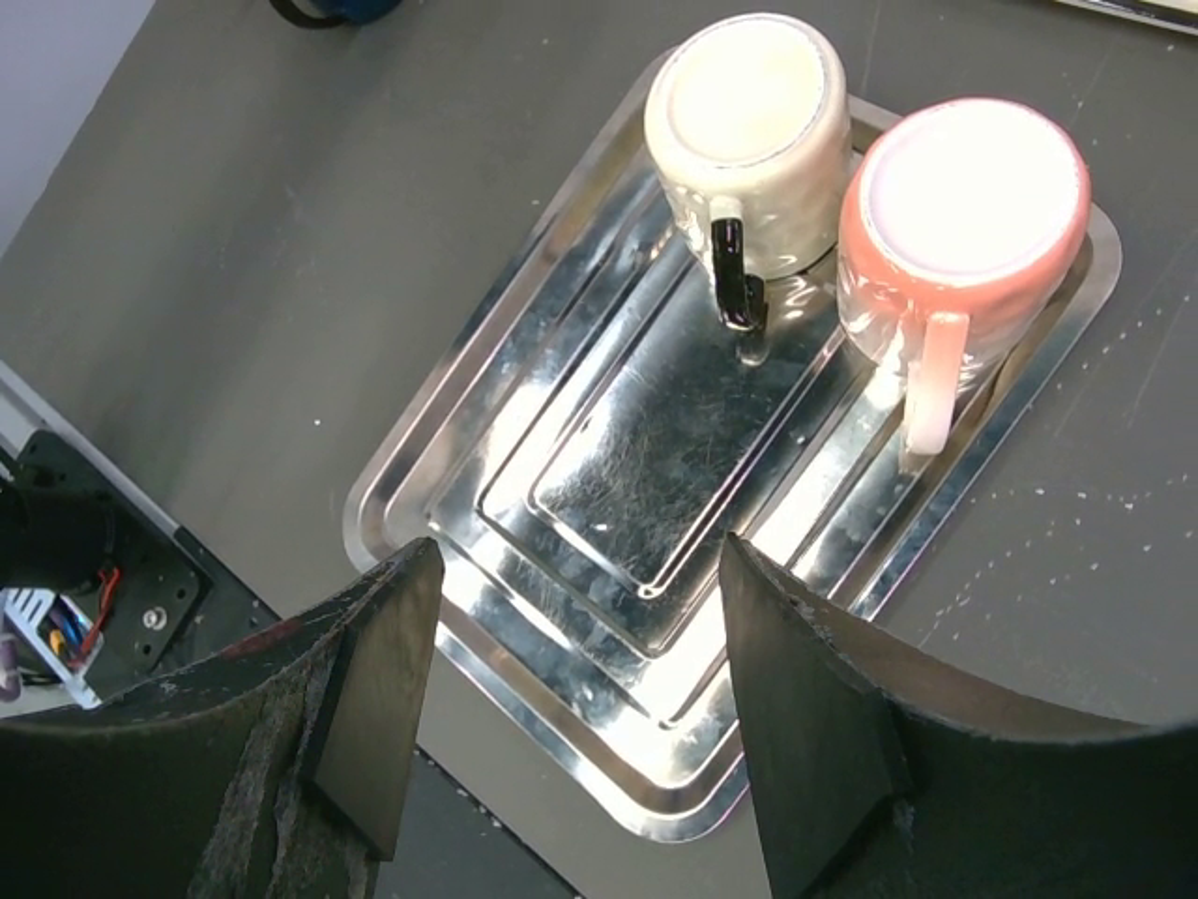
If the handle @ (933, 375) were pushed sideways toward the image's middle, would it go right or left?
=> left
After flipping this image so left swaps with right, is the handle on the right or left?
=> left
Tapping the mug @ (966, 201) on its right edge sends it which way, toward the centre or away from the centre of the image?
=> toward the centre
